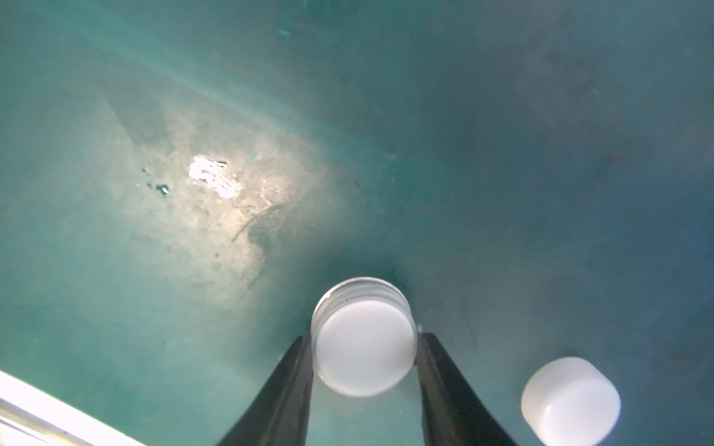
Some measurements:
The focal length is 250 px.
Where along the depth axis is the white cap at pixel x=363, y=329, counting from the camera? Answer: 0.087 meters
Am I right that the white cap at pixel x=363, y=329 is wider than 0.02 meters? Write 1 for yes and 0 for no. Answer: 1
